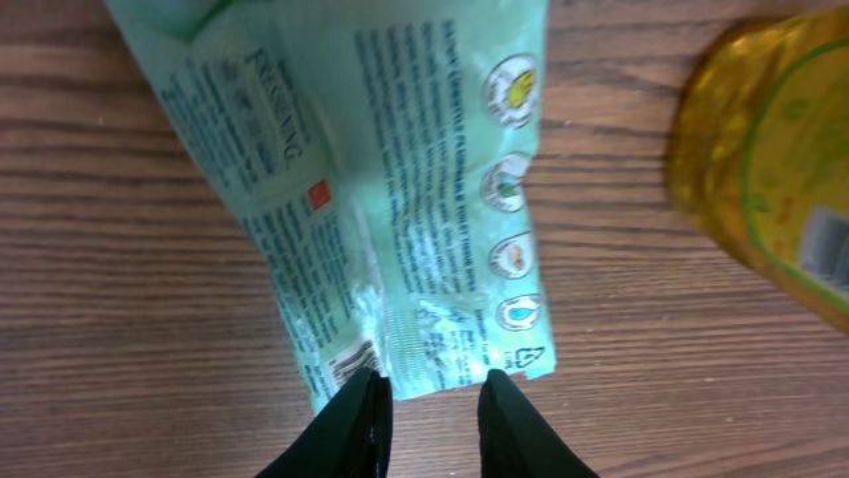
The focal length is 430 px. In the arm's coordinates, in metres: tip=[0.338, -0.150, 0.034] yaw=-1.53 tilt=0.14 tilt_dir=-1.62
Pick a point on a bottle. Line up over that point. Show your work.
Bottle: pixel (759, 148)
Where the gripper would land: (404, 288)
Gap right in the picture ≈ 0.077 m
Gap up in the picture ≈ 0.050 m
Picture right, in the arm's axes = (cos(yaw), sin(yaw)) = (cos(-1.53), sin(-1.53)) = (0.041, -0.999)
Picture up, in the arm's axes = (-sin(yaw), cos(yaw)) = (0.999, 0.041)
Move = gap right × picture right + gap up × picture up = 0.077 × (0.041, -0.999) + 0.050 × (0.999, 0.041) = (0.053, -0.075) m
Goal = tip + move = (0.338, -0.150) + (0.053, -0.075) = (0.391, -0.225) m
Length of the move = √(0.053² + (-0.075)²) = 0.092 m
Lined up before moving (within 0.02 m)? 0.092 ≥ 0.02, so no
